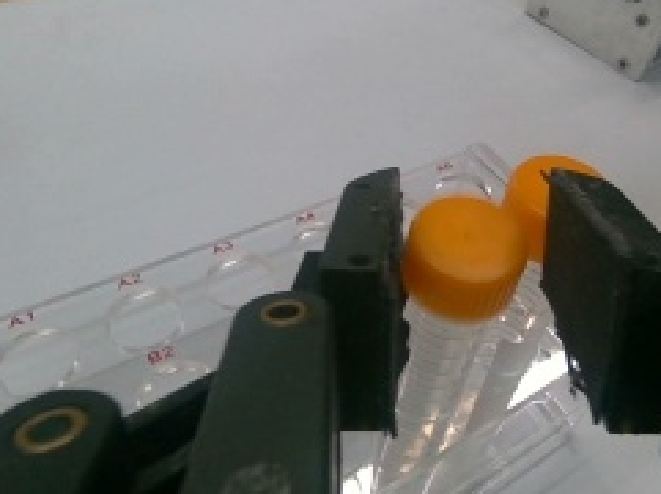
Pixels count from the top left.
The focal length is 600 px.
Please work out how wide the orange cap near (x=464, y=259) is. Report lengths in cm. Number only. 1.8
how far away is the orange cap near (x=464, y=259) from the camera in this shot
Report lengths in cm. Number only. 8.9
